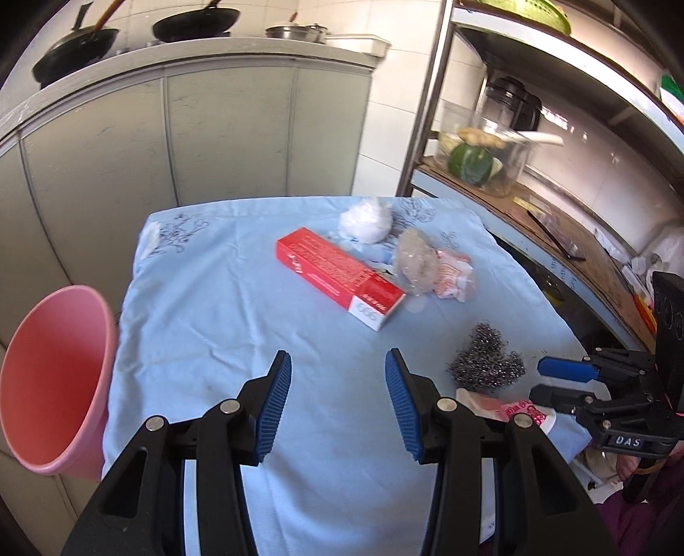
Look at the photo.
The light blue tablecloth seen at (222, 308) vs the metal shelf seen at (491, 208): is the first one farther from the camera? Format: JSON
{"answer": false}

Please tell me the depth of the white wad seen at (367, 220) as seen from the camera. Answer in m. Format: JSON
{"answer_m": 0.299}

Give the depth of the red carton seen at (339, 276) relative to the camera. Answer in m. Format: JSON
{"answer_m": 0.249}

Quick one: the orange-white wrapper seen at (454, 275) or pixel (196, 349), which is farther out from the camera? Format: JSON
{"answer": "orange-white wrapper seen at (454, 275)"}

